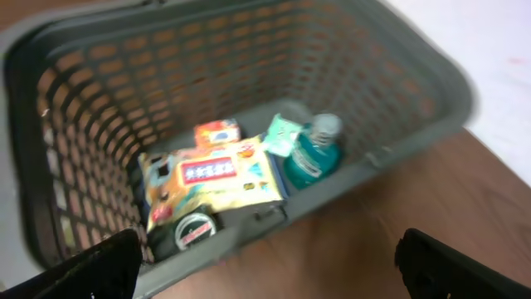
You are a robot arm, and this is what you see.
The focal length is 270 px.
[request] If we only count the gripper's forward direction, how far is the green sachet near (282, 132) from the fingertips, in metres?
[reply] 0.383 m from the fingertips.
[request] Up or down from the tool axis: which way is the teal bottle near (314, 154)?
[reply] For pointing at the teal bottle near (314, 154), the required vertical shift in the end effector's frame is down.
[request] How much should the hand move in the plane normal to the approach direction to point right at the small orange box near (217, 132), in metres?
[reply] The alignment correction needed for the small orange box near (217, 132) in gripper coordinates is 0.086 m left and 0.105 m down.
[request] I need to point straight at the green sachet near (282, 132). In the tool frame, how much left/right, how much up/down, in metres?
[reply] The alignment correction needed for the green sachet near (282, 132) in the tool frame is 0.026 m right and 0.115 m down.
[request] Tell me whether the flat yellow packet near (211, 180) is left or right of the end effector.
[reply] Easy: left.
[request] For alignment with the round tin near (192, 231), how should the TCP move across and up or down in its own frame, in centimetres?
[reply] The alignment correction needed for the round tin near (192, 231) in the gripper frame is 10.8 cm left and 20.3 cm down.
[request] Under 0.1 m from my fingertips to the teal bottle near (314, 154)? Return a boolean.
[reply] False
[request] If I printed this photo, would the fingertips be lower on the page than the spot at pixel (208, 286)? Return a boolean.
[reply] False.
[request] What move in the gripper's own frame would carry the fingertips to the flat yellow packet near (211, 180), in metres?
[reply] The TCP reaches the flat yellow packet near (211, 180) after a tool-frame translation of 0.088 m left, 0.155 m down and 0.283 m forward.
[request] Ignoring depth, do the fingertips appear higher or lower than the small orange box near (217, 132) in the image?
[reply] In the image, the fingertips appear lower than the small orange box near (217, 132).
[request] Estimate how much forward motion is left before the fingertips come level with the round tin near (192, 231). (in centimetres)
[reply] Estimated 22.5 cm.
